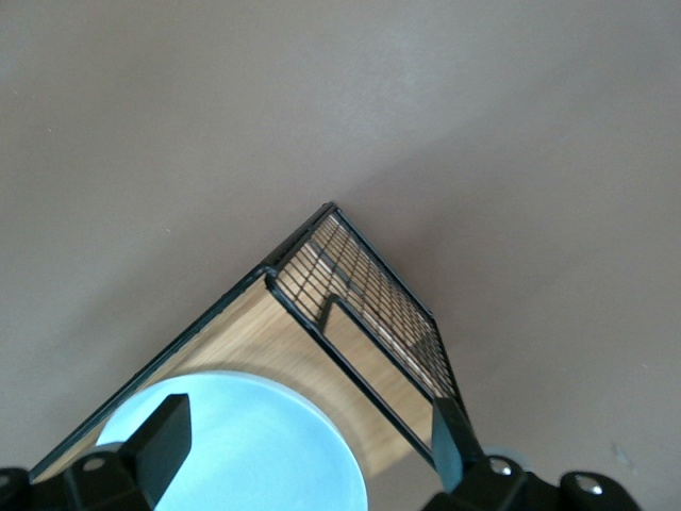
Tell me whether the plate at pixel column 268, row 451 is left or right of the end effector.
I'm going with left.
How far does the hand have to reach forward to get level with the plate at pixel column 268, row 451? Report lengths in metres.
About 0.098 metres along the axis.
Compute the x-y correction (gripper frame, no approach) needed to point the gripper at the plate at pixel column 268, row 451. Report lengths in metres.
You'd move 0.037 metres left and 0.080 metres down.
